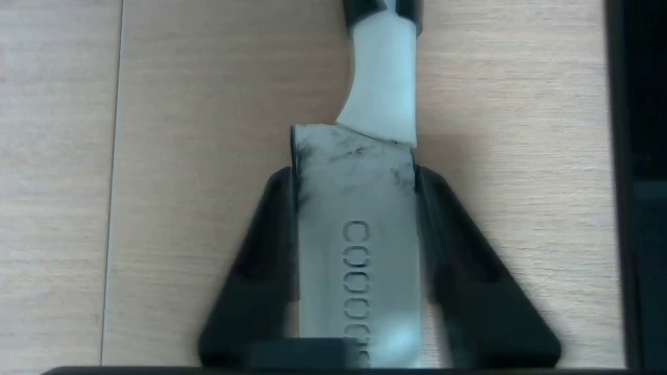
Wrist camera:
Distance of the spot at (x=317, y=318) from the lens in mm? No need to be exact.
115

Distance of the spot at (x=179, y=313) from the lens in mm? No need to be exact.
146

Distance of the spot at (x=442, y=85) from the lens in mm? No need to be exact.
151

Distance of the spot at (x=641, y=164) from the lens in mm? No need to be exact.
145

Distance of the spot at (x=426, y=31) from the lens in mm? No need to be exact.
151

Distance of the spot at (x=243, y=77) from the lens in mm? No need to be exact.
154

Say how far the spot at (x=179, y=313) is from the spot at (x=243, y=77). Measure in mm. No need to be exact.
107

